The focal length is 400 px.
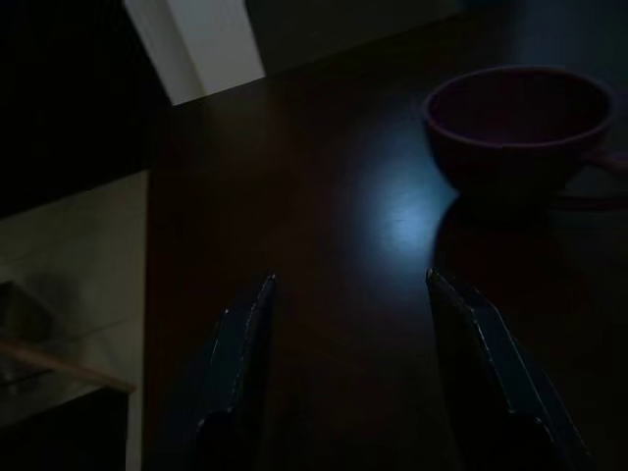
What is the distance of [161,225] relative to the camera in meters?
0.31

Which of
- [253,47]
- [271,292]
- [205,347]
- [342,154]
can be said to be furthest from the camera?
[253,47]

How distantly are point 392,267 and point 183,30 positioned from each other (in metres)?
0.74

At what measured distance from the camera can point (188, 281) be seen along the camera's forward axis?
26.1cm

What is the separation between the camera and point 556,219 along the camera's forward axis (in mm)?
235

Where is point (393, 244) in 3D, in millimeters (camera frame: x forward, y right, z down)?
(248, 48, 7)

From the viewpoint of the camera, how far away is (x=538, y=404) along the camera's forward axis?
0.07 meters

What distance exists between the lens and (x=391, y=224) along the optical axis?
261 millimetres

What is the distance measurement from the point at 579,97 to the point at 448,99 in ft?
0.23

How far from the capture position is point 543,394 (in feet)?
0.22

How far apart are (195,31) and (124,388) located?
814 millimetres

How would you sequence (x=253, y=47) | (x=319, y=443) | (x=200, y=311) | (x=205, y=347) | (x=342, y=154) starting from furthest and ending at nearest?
1. (x=253, y=47)
2. (x=342, y=154)
3. (x=200, y=311)
4. (x=319, y=443)
5. (x=205, y=347)

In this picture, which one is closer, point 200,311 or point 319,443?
point 319,443

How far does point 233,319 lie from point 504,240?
19.6 cm

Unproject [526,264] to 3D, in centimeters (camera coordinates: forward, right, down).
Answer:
(21.6, 11.5, 1.7)

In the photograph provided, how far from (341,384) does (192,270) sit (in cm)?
13.4

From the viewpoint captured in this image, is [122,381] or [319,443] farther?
[122,381]

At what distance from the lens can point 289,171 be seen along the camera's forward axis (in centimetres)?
33.1

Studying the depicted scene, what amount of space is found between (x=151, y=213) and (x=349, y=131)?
18.6cm

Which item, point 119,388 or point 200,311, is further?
point 119,388

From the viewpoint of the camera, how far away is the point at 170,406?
0.07 meters

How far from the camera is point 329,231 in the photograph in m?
0.27

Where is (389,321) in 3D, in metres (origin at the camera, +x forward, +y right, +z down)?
(0.208, 0.038, 0.046)
